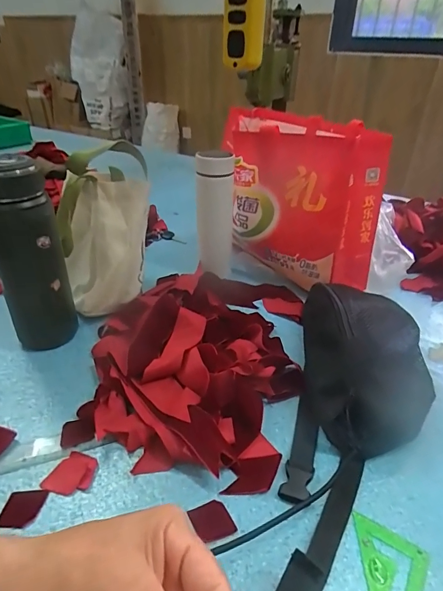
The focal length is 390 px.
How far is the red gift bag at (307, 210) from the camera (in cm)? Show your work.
Opposite edges: (307, 116), (307, 290)
True size ≈ 28.9 cm
Size in pixels = 290 − 116 = 174 px
Distance = focal length × true size ÷ size in pixels = 390 × 28.9 ÷ 174 = 64.8 cm
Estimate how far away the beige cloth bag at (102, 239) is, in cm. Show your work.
Opposite edges: (103, 144), (102, 316)
True size ≈ 27.5 cm
Size in pixels = √((103 − 102)² + (316 − 144)²) = 172 px
Distance = focal length × true size ÷ size in pixels = 390 × 27.5 ÷ 172 = 62.4 cm
